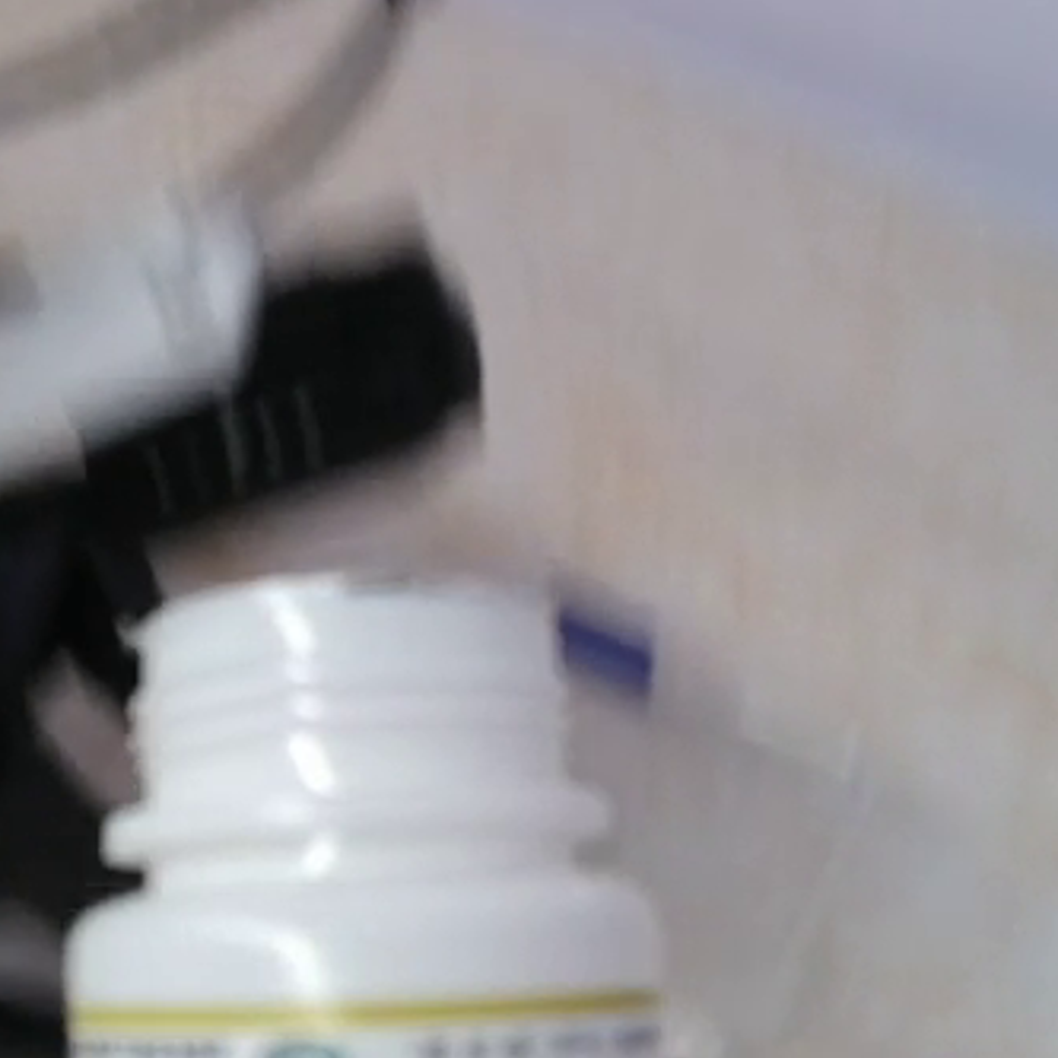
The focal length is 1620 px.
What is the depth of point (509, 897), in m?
0.07
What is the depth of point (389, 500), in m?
0.41
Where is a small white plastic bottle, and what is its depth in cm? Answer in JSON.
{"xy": [370, 913], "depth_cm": 7.3}
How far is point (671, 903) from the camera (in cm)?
30.8
